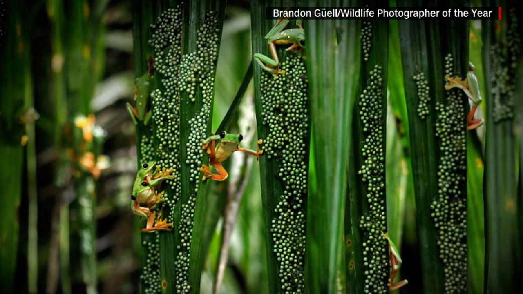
Input: Can you tell whether the frog egg mass at <505, 72> is broader than 3 cm? (Y/N)
Output: N.
Input: Please work out how wide the small green frog at <150, 195> is. Measure in centimetres.
Output: Roughly 2.3 cm.
Input: Length of the frog egg mass at <505, 72> (longest side)? Measure in centimetres.
Output: Roughly 7.8 cm.
Input: Any idea how far the cluster of green eggs at <451, 188> is from the small green frog at <150, 195>? Measure in centimetres.
Output: Roughly 21.4 cm.
Input: how long is the cluster of green eggs at <451, 188> actually, not in the image
Measure in centimetres.
Output: Roughly 16.7 cm.
